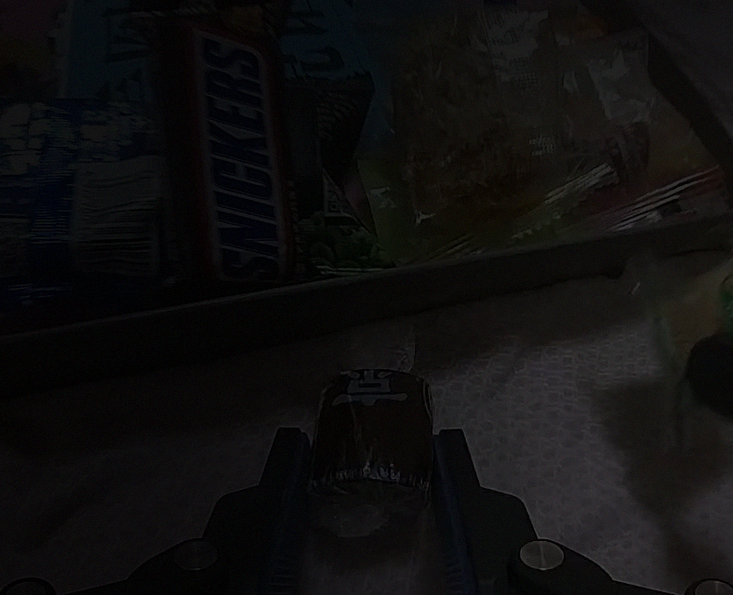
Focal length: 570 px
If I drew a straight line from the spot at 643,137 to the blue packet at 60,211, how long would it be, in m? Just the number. 0.160
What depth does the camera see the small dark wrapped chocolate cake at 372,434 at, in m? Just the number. 0.114
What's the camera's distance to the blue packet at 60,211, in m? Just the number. 0.119
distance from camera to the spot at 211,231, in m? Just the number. 0.115
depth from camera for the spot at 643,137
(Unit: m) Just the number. 0.153
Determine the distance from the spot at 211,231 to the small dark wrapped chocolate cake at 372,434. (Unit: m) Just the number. 0.053
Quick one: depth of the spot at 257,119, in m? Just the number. 0.120
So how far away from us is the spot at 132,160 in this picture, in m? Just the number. 0.130
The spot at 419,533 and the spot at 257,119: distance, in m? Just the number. 0.103
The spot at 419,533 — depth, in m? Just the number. 0.130
